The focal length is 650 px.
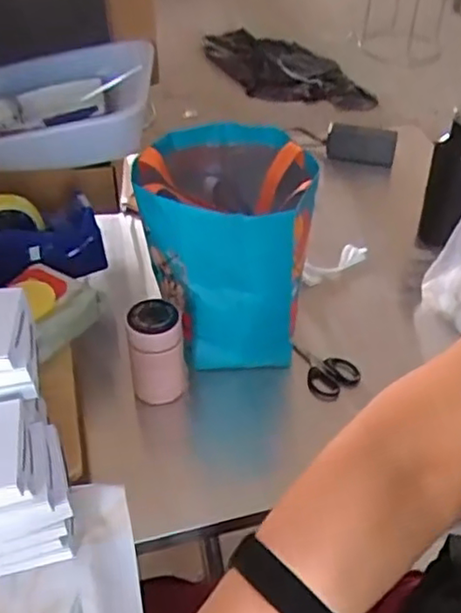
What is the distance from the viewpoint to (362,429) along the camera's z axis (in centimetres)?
38.3

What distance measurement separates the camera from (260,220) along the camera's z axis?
0.699 m

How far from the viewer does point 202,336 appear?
0.830m

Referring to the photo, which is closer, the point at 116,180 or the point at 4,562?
the point at 4,562

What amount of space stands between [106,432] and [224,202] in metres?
0.363

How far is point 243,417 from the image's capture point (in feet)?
2.945

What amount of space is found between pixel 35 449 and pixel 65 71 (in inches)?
28.87

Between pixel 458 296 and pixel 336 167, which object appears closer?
pixel 458 296

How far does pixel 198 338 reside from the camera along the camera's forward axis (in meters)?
0.832

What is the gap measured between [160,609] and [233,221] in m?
0.422

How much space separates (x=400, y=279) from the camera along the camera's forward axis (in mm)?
1021

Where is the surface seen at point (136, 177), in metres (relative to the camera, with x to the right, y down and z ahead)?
(-0.114, -0.157, 0.792)

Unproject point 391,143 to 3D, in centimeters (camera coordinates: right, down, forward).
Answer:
(32.5, -32.9, 130.0)

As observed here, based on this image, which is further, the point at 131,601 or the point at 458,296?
the point at 458,296

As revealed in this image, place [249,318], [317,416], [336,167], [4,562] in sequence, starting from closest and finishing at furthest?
[4,562] < [249,318] < [317,416] < [336,167]

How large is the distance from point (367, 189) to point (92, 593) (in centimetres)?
93.8

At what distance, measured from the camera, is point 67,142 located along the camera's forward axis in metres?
0.960

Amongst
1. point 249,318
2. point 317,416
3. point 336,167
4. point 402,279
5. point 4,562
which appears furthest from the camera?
point 336,167

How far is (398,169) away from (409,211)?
96 millimetres

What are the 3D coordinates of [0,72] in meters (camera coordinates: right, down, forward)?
(-0.379, -0.386, 1.089)

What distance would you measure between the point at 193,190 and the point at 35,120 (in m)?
0.358

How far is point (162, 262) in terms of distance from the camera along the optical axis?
80.0cm

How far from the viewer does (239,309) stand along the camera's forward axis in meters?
0.796
